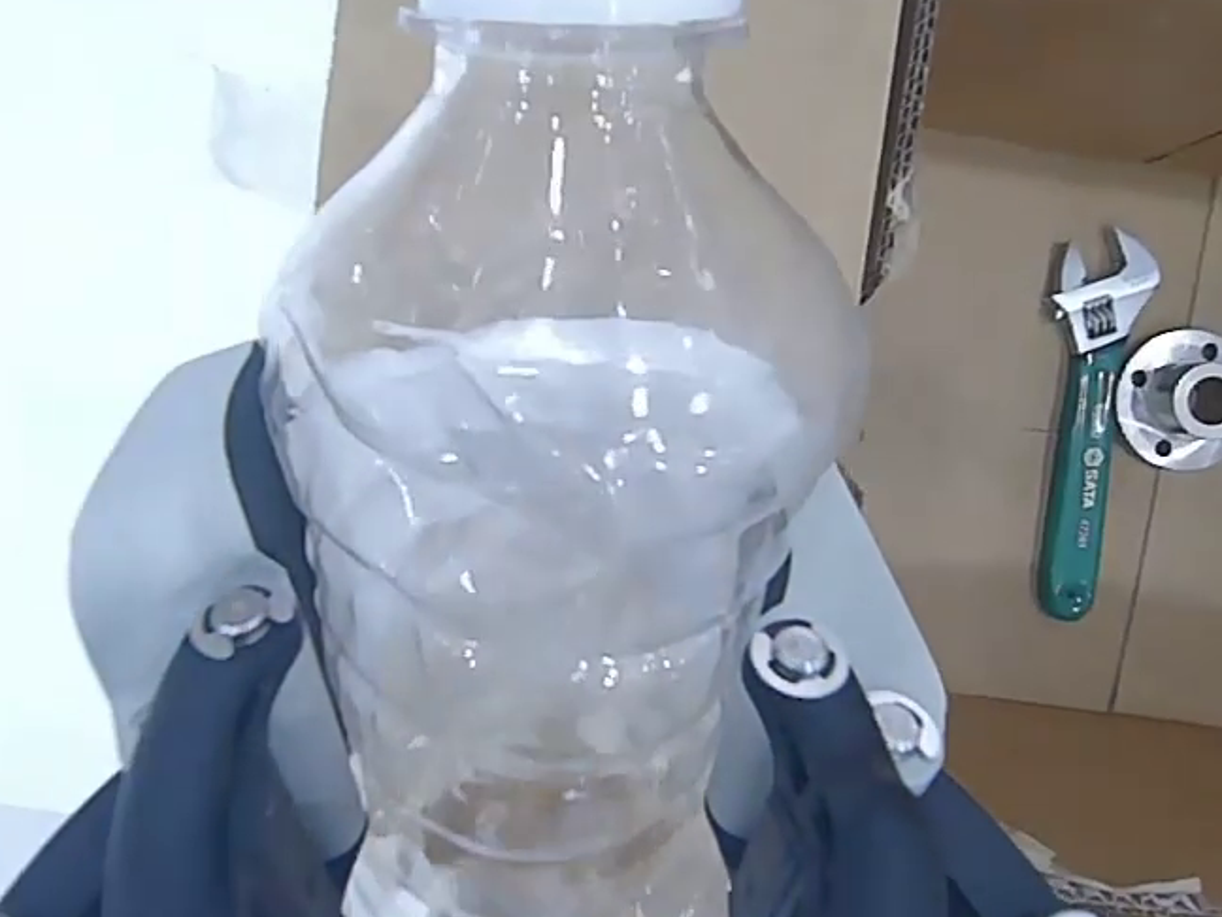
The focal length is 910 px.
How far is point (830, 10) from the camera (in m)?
0.20
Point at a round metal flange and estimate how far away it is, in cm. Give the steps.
Location: (1190, 395)
Edge pixels: (1186, 329), (1186, 470)
Apparent span = 470 − 329 = 141 px
Physical span ≈ 5.6 cm
Depth = focal length × physical span / apparent span = 910 × 5.6 / 141 = 36.1 cm
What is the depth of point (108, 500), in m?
0.10
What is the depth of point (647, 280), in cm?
8.5
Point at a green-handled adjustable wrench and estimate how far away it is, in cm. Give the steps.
Location: (1098, 312)
Edge pixels: (1041, 608), (1117, 229)
Apparent span = √((1117 − 1041)² + (608 − 229)²) = 387 px
Physical span ≈ 15.5 cm
Depth = focal length × physical span / apparent span = 910 × 15.5 / 387 = 36.4 cm
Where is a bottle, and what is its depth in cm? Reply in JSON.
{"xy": [561, 366], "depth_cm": 8.4}
